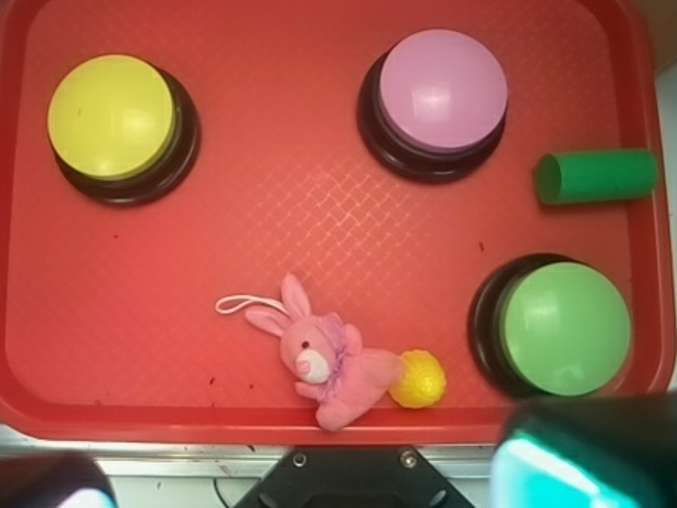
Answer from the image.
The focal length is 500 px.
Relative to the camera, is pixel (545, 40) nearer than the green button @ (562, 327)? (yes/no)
No
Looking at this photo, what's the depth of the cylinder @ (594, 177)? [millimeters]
Looks like 290mm.
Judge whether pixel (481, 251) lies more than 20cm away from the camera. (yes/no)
Yes
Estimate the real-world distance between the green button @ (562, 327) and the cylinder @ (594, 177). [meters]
Roughly 0.090m.
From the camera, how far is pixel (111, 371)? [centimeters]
28.3cm.
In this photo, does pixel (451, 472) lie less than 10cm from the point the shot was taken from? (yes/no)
No
